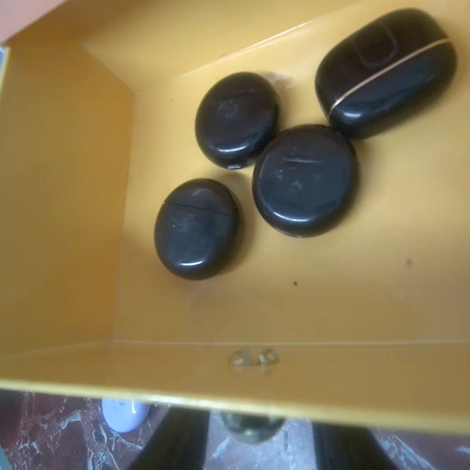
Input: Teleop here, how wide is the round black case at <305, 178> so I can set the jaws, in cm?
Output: 4.4 centimetres
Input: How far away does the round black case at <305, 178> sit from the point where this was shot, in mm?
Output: 111 millimetres
